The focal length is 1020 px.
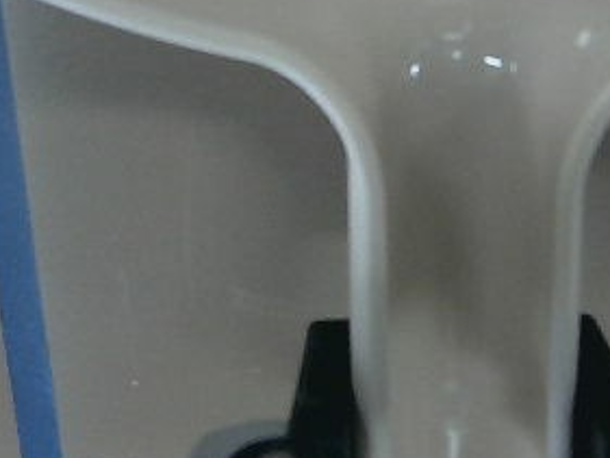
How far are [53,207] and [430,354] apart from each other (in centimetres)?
10.2

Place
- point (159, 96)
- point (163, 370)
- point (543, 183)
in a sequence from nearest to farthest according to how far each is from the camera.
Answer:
point (543, 183)
point (159, 96)
point (163, 370)

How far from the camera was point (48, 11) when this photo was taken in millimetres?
200

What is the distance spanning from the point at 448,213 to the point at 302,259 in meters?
0.075

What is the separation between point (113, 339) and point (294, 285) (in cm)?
4.4

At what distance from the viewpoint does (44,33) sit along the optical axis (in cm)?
20.2

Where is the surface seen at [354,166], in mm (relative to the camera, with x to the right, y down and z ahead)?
(7, -9, 142)

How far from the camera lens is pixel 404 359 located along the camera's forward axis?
0.490 feet

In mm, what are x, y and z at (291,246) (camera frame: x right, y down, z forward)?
(-3, 4, 219)

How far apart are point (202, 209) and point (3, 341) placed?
0.192 feet

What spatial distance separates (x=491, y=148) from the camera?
0.149 m

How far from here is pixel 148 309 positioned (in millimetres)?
230

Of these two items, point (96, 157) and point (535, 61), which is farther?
point (96, 157)

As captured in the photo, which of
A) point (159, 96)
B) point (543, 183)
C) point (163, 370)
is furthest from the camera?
point (163, 370)

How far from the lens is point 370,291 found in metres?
0.145

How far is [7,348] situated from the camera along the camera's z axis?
0.784ft

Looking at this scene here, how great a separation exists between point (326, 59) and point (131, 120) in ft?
0.256

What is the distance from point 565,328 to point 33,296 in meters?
0.130

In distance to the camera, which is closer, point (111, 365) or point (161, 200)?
point (161, 200)

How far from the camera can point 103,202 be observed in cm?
21.9

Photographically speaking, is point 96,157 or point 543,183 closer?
point 543,183

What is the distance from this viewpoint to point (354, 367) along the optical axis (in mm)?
147

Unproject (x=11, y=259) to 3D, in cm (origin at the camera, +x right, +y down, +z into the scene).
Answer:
(-6.3, 0.6, 22.8)
